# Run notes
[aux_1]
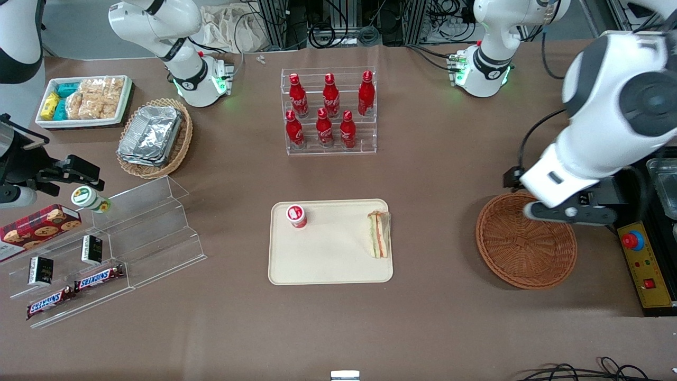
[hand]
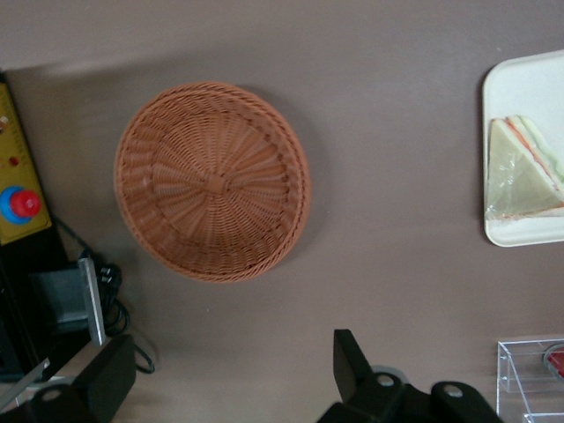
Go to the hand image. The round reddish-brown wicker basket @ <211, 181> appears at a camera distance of 53.2 cm.
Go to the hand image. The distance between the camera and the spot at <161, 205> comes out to 55.3 cm.
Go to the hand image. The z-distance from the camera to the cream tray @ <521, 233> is 51.8 cm.
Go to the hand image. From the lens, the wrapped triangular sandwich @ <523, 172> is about 48.2 cm away.
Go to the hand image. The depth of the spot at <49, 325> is 55.9 cm.
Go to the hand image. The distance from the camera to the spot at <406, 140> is 50.2 cm.
